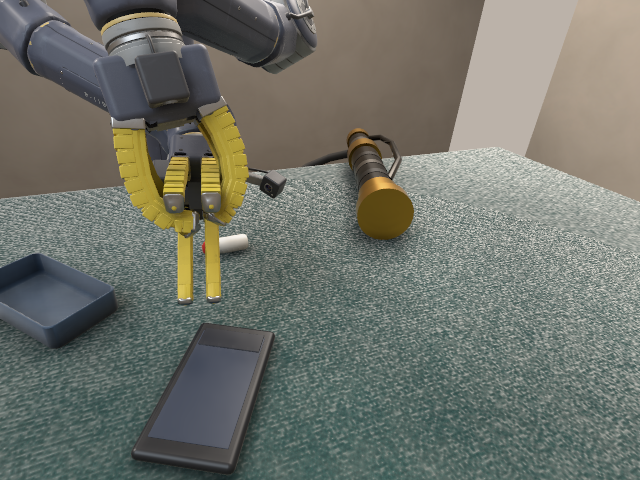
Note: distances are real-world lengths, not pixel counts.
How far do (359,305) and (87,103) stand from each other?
2279mm

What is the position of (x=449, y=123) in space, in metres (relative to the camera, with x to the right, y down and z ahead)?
(1.123, -1.010, 3.471)

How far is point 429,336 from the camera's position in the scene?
0.520 m

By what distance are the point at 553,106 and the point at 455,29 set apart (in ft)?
4.264

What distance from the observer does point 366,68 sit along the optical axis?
9.393 feet

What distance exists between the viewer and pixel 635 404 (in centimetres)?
45.0

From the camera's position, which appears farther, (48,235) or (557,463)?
(48,235)

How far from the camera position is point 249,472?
35.4cm

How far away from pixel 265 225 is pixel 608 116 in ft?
6.375

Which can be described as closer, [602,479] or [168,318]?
[602,479]

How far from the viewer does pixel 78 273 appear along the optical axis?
0.531 metres

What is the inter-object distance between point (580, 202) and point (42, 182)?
259.4cm

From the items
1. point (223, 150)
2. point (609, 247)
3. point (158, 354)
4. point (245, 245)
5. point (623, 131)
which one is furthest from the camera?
point (623, 131)

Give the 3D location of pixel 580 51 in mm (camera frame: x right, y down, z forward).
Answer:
(1271, -920, 1953)

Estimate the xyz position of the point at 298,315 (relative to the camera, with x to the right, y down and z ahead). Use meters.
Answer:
(-0.029, 0.101, 0.537)

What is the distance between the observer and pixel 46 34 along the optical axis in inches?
20.20

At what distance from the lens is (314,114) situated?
285.3 centimetres

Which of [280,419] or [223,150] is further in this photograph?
[280,419]

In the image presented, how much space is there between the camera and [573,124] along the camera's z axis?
2.042 m

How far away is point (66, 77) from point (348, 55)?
8.295 feet

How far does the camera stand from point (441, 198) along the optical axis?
0.915 metres

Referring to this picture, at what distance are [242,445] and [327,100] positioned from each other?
2.748 meters

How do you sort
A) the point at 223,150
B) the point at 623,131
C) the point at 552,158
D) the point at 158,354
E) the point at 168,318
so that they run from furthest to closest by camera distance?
1. the point at 552,158
2. the point at 623,131
3. the point at 168,318
4. the point at 158,354
5. the point at 223,150
